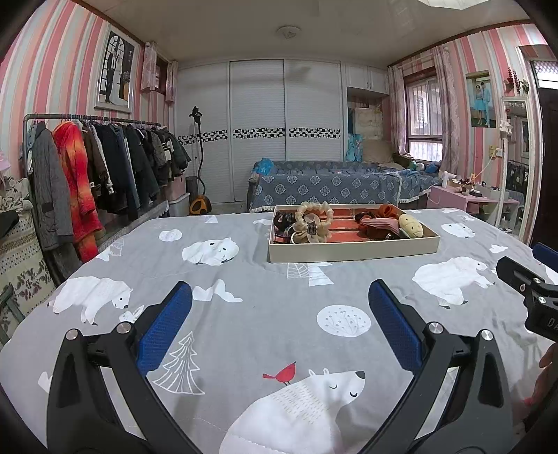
How far off is the blue-covered bed near [331, 185] from whoever took this picture? Answer in a sentence.
=> The distance from the camera to the blue-covered bed near [331, 185] is 169 cm.
Let me check the distance from the spot at pixel [432, 140] to the spot at pixel [371, 192]. Answer in a sentence.
=> The distance of the spot at pixel [432, 140] from the spot at pixel [371, 192] is about 202 cm.
Depth-wise, which is further back, the clothes rack near [98, 168] or the beige scrunchie near [312, 224]? Answer in a sentence.
=> Given the clothes rack near [98, 168] and the beige scrunchie near [312, 224], the farther one from the lens is the clothes rack.
